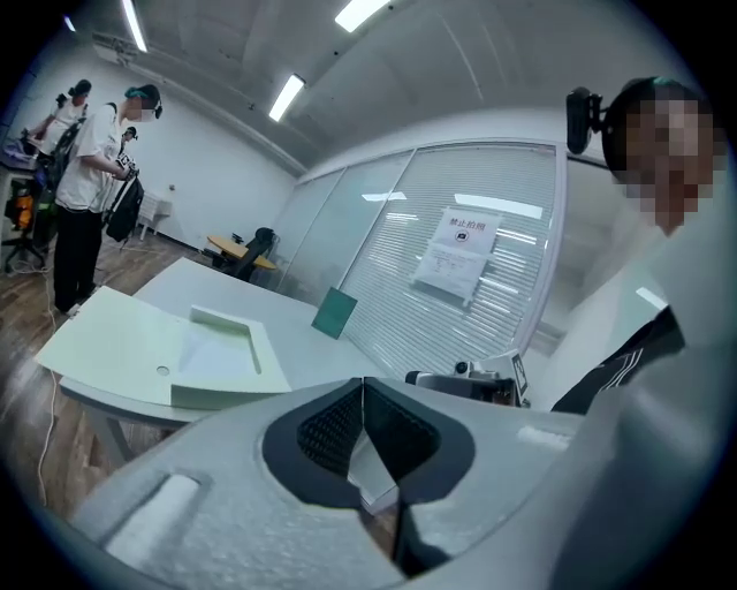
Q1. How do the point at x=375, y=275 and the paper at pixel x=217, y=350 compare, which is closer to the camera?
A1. The paper at pixel x=217, y=350

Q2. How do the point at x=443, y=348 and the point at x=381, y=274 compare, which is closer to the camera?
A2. The point at x=443, y=348

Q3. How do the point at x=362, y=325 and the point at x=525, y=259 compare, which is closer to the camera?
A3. The point at x=525, y=259

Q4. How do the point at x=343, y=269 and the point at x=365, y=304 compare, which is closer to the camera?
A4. The point at x=365, y=304

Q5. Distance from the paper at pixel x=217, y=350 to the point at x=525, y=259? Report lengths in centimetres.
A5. 120.4 centimeters

